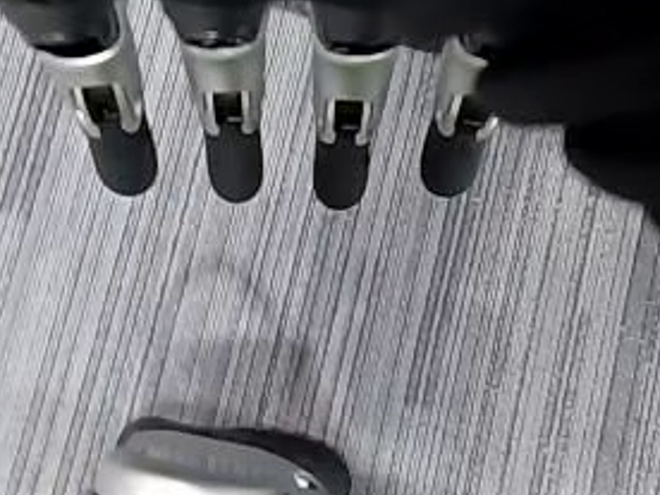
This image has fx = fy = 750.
I'm wondering how far point (367, 457) is from point (489, 424). (Unit: centimetres) Reply in plain English.

A string stretched from point (489, 424) to point (367, 457) would measure 11.2 cm.

Estimate depth: point (457, 398). (Unit: centimetres) Reply in plain English.

The camera is separated from point (457, 398) by 64.4 cm.

Please estimate how far point (290, 173) lies from point (3, 115). (Unit: centimetres) Reply in plain English.

distance from point (290, 173) to point (3, 115) is roughly 24.3 cm

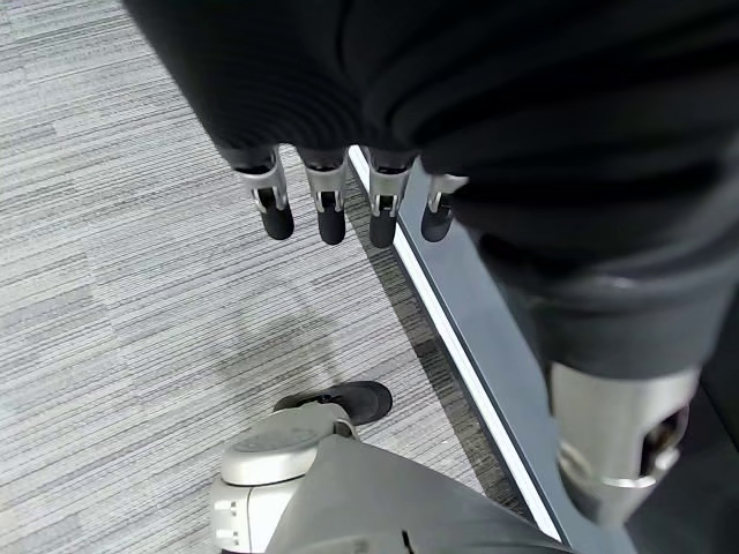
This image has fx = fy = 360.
I'm wondering how far point (468, 425) is from point (211, 362). (Unit: centimetres) Reply in plain English.

A string stretched from point (211, 362) to point (468, 425) would measure 45.1 cm.

Estimate depth: point (510, 358). (Unit: centimetres) Reply in plain English.

The camera is separated from point (510, 358) by 50.9 cm.

Please estimate how far point (236, 114) lies from point (52, 66). (Unit: centimetres) Reply in plain English.

distance from point (236, 114) to point (52, 66) is roughly 91.7 cm

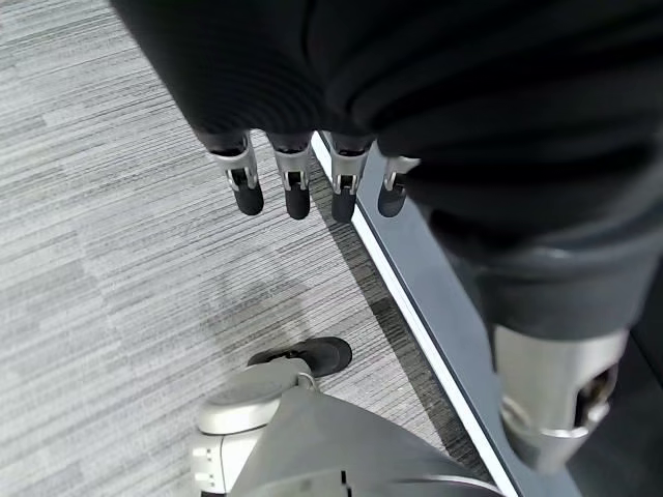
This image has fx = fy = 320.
I'm wondering how far point (447, 436) is from point (540, 366). (Unit: centimetres) Reply in plain English.

A string stretched from point (540, 366) to point (447, 436) would measure 64.5 cm.

Estimate depth: point (11, 344). (Unit: centimetres) Reply in plain English.

The camera is separated from point (11, 344) by 55.1 cm.

Please estimate how far point (75, 293) lies from point (11, 344). (Unit: centimetres) Reply in plain English.

distance from point (75, 293) to point (11, 344) is roughly 12.6 cm

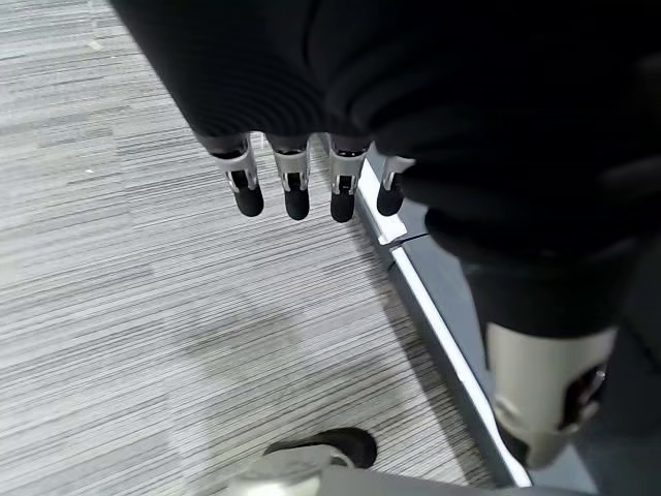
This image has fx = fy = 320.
I'm wondering how far point (365, 324) is from point (135, 378). (Unit: centimetres) Reply in plain English.

A string stretched from point (135, 378) to point (365, 324) would measure 43.1 cm.

Estimate depth: point (365, 324). (Unit: centimetres) Reply in plain English.

The camera is separated from point (365, 324) by 66.9 cm.

Please estimate how far point (202, 71) lies from point (369, 324). (Unit: centimetres) Reply in plain English.

distance from point (202, 71) to point (369, 324) is roughly 62.9 cm

